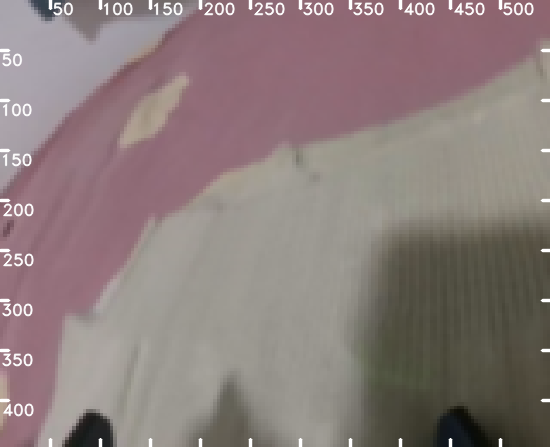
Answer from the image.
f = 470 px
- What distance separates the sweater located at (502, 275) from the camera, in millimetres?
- About 131 mm.
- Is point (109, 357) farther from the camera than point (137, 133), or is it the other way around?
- Point (137, 133).
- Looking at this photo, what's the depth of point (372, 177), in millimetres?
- About 194 mm.
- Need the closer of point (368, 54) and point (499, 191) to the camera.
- Point (499, 191).
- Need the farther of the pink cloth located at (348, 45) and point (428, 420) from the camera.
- The pink cloth located at (348, 45).
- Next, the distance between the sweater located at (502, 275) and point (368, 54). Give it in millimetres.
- About 175 mm.
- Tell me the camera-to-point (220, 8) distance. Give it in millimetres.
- About 529 mm.
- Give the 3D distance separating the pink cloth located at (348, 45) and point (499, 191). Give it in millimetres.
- About 172 mm.
